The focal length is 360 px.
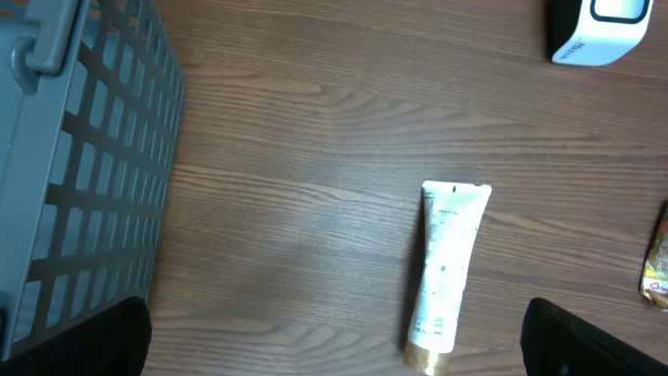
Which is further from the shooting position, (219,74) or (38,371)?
(219,74)

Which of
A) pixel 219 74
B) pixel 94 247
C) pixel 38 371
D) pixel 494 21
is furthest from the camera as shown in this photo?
pixel 494 21

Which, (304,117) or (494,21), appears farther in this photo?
(494,21)

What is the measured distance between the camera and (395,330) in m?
0.409

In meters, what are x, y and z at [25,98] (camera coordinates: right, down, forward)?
(-0.134, -0.039, 0.152)

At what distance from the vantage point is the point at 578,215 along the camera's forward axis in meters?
0.455

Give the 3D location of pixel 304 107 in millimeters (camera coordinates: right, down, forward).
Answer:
(-36, -97, 429)

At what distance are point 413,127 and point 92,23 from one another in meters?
0.344

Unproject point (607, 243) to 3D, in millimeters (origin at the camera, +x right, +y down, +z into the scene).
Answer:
(352, 71, 455)

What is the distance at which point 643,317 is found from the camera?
1.469 feet

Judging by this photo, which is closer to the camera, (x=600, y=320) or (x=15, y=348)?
(x=15, y=348)

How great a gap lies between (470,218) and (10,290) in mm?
376

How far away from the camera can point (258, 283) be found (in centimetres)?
39.8

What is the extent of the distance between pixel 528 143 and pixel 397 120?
0.176 metres

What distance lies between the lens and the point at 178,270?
389 millimetres

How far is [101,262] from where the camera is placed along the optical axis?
8.89 inches

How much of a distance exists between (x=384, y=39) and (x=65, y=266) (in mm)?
410

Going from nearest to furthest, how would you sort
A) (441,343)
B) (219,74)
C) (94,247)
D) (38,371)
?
1. (38,371)
2. (94,247)
3. (441,343)
4. (219,74)

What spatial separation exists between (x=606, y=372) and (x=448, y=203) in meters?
0.346

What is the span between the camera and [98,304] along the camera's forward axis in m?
0.231

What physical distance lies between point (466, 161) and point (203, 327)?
1.200 feet

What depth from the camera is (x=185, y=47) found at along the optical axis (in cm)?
42.0

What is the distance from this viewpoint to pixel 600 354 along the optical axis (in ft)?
0.217
